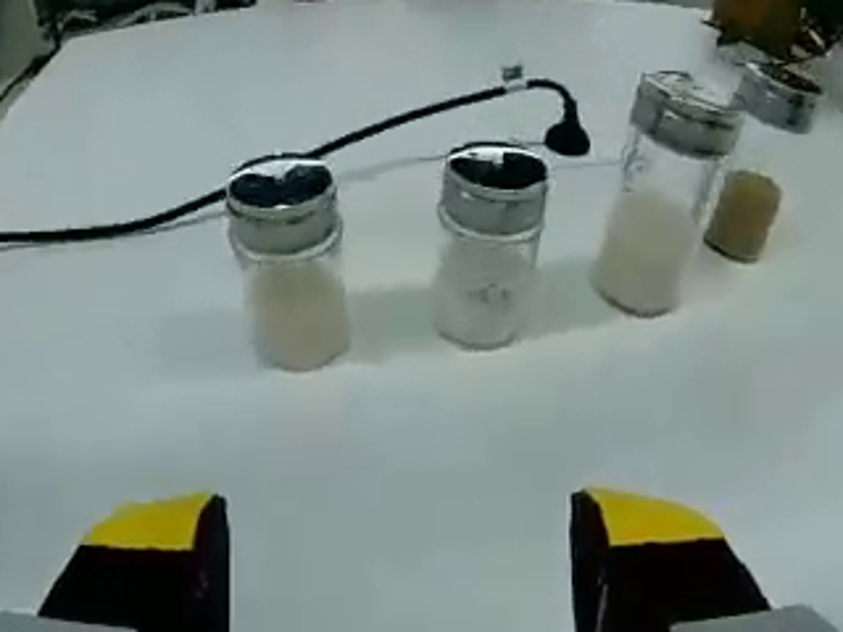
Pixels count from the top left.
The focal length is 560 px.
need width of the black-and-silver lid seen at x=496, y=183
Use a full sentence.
The width of the black-and-silver lid seen at x=496, y=183 is 1.6 in.

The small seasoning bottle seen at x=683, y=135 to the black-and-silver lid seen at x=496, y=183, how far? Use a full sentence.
The direct distance between the small seasoning bottle seen at x=683, y=135 and the black-and-silver lid seen at x=496, y=183 works out to 3.5 in.

